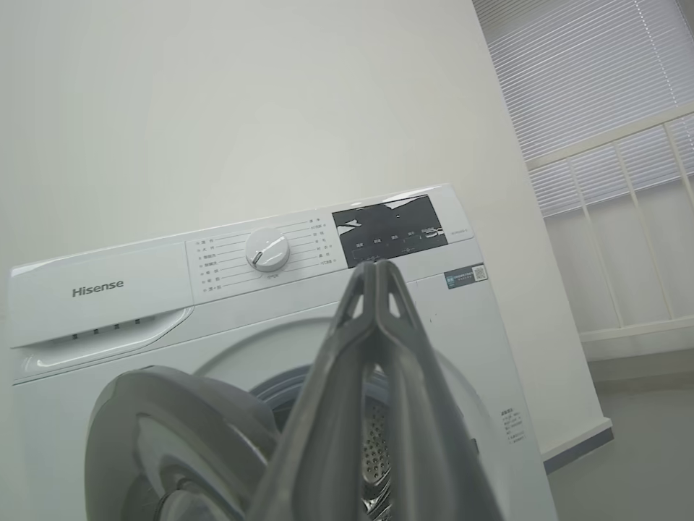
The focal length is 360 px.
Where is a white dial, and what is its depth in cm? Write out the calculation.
Position in the image: (266, 243)
Edge pixels: (245, 250), (289, 250)
Apparent size = 289 - 245 = 44 px
True size: about 5.7 cm
Depth = focal length * true size / apparent size = 360 * 5.7 / 44 = 46.6 cm
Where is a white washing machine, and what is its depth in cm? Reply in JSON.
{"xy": [208, 302], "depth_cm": 43.4}
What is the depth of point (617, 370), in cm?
161.9
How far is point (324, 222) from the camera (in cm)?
49.2
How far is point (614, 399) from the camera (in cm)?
144.7
